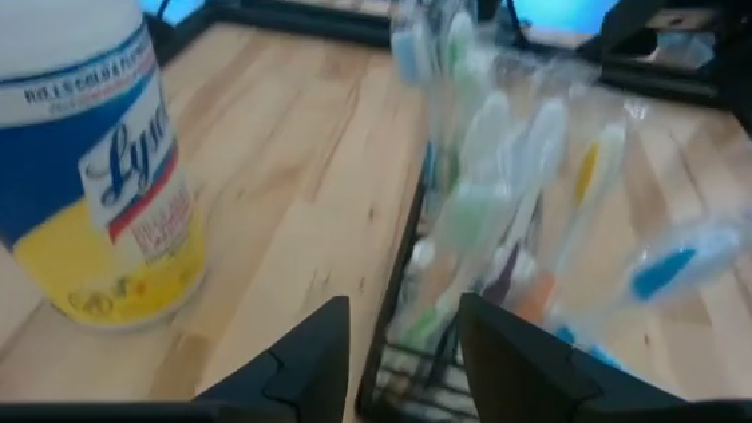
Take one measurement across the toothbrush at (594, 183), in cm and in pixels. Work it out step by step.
Actual size ≈ 6.1 cm
Opposite edges: (558, 275), (619, 123)
Size in the image = √((619 − 558)² + (275 − 123)²) = 164 px
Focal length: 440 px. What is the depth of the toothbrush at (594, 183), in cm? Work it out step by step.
Distance = focal length × actual size / size in the image = 440 × 6.1 / 164 = 16.4 cm
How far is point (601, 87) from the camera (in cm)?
57.9
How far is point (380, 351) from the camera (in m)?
0.199
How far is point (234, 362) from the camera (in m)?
0.283
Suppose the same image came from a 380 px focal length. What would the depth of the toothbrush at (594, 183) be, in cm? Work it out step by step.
Distance = focal length × actual size / size in the image = 380 × 6.1 / 164 = 14.1 cm
